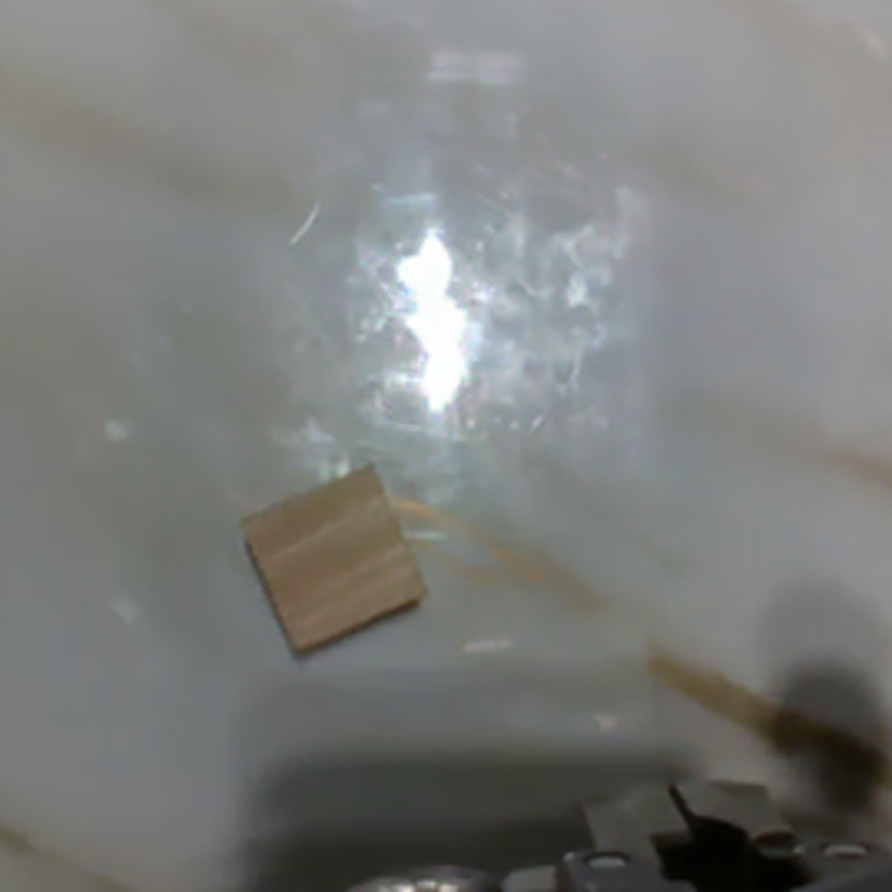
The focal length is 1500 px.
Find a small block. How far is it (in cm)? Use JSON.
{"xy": [329, 542], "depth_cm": 33.5}
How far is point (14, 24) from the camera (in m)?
0.336
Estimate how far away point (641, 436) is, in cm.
33.8
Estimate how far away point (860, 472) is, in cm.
33.9
